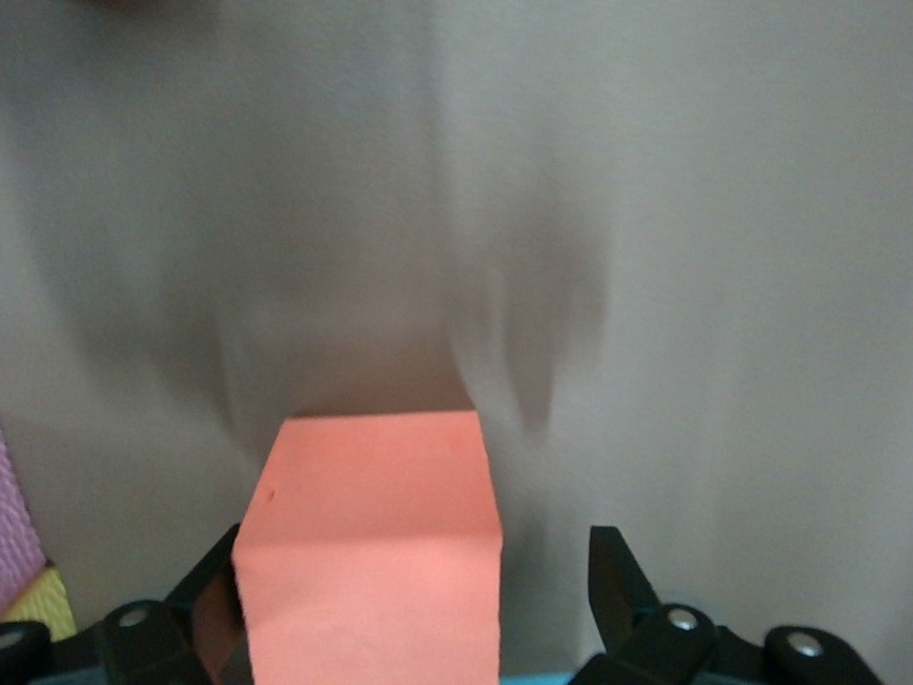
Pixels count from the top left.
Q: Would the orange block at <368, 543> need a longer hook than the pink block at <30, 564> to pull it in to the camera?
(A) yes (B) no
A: B
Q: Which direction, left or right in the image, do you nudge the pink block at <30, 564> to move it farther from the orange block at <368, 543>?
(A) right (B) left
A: B
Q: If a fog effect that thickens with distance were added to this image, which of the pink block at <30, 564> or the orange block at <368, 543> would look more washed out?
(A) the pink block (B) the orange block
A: A
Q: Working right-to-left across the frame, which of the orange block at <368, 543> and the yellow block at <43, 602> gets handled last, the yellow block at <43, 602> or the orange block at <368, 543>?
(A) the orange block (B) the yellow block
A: B
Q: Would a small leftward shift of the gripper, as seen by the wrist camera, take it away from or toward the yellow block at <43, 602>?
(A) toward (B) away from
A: A
